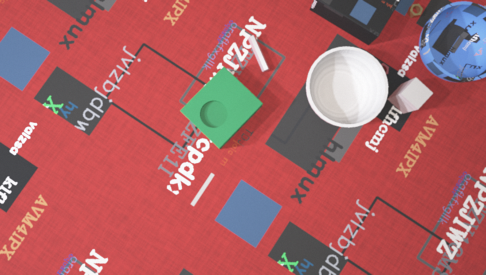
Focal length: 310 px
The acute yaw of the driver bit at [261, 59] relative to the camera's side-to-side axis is 67°.
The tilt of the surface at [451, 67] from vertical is 90°.
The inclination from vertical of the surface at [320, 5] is 1°.
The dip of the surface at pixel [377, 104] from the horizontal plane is 74°.
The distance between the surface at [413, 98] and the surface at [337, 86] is 7.6cm.
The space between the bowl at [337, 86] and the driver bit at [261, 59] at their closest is 4.4cm.
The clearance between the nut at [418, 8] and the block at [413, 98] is 7.7cm.
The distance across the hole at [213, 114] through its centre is 2.9cm.
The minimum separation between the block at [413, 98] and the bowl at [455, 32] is 2.0cm.
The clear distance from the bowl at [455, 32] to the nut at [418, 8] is 1.4cm.
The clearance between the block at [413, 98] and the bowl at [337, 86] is 1.4cm.
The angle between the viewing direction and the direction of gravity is 4°.
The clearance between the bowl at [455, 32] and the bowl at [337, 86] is 4.7cm.
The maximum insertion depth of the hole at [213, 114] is 0.4cm.
